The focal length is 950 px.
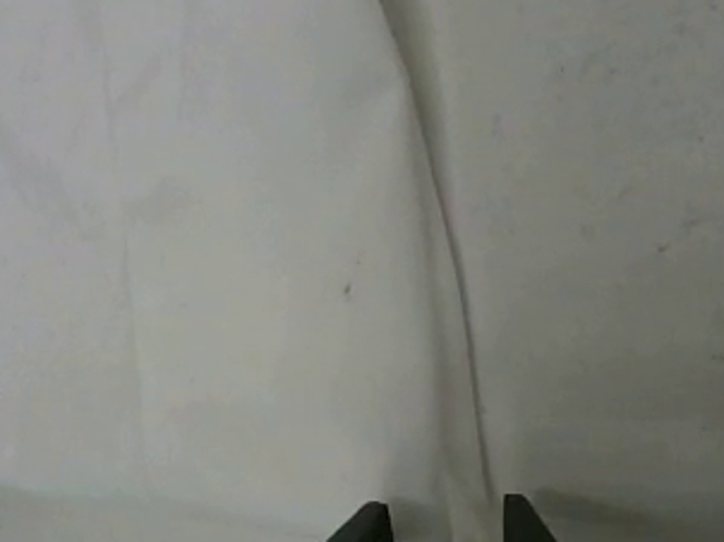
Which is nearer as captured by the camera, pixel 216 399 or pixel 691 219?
pixel 691 219

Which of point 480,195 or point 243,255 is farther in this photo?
point 243,255

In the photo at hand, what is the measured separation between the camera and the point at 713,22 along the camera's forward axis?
11.8cm

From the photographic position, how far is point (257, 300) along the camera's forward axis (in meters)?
0.189

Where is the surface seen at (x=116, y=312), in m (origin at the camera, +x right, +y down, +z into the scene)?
(-0.056, 0.010, 0.226)

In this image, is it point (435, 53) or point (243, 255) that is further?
point (243, 255)

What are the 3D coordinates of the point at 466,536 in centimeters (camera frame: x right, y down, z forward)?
(1.8, 4.6, 15.9)

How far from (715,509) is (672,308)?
29 millimetres

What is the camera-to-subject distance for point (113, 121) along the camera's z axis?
0.214m

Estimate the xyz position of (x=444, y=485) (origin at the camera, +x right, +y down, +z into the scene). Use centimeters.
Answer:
(1.4, 3.7, 16.1)

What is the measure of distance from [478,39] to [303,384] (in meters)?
0.075

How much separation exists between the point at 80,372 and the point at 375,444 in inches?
4.00

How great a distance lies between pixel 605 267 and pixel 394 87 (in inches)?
1.85

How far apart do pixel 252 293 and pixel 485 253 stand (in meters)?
0.059

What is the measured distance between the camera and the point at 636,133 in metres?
0.127

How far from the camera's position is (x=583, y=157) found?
13.3cm

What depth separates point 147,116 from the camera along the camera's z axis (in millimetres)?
205

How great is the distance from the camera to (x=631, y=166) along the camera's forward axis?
0.421ft

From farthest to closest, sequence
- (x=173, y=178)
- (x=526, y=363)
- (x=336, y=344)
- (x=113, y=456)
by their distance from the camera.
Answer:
1. (x=113, y=456)
2. (x=173, y=178)
3. (x=336, y=344)
4. (x=526, y=363)

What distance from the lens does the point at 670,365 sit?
0.418ft

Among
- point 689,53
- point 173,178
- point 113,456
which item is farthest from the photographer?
point 113,456

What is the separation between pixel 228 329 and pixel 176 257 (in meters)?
0.021

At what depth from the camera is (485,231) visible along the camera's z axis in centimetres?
14.7
